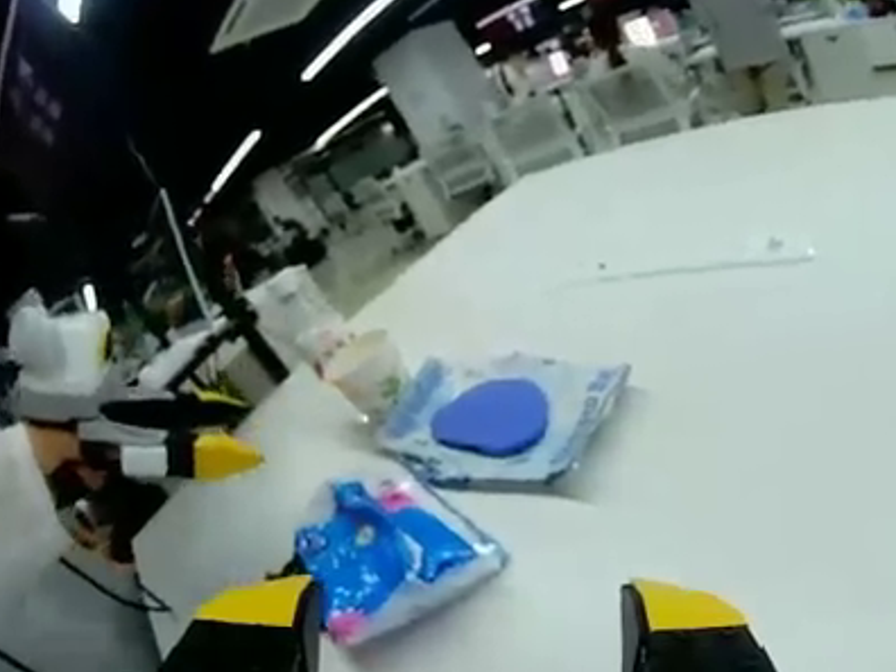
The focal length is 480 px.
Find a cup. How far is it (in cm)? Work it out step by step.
Pixel: (363, 369)
Endpoints: (347, 397), (395, 346)
Size in the image = sqrt((395 - 347)^2 + (397 - 346)^2) = 70 px
Actual size ≈ 6.4 cm
Depth = focal length * actual size / size in the image = 480 * 6.4 / 70 = 43.9 cm
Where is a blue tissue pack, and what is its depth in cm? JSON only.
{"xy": [580, 392], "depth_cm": 33.5}
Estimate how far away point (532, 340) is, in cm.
46.6
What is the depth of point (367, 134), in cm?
481.1
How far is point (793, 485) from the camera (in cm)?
19.8
